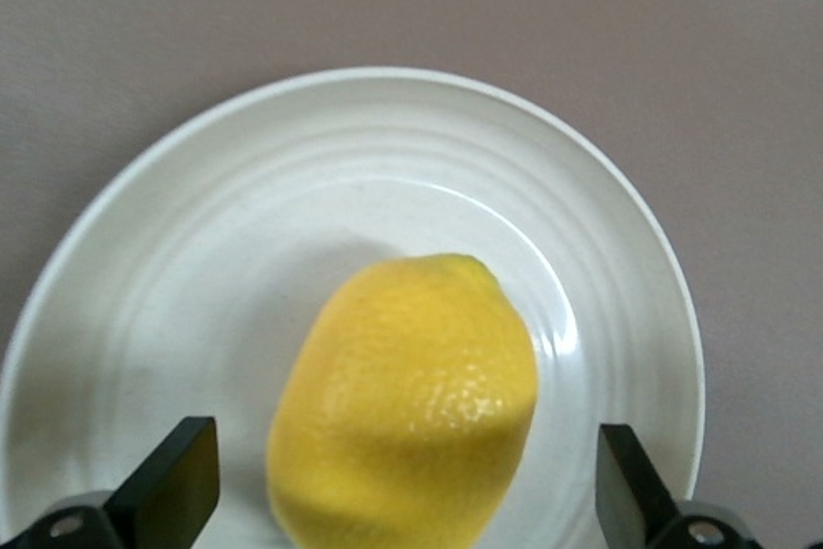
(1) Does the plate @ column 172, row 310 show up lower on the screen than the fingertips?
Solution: no
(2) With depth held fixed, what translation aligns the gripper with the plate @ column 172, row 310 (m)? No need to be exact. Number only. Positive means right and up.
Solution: (-0.07, 0.03)
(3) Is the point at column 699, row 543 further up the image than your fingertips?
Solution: no
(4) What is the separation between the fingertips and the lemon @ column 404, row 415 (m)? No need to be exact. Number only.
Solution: 0.03
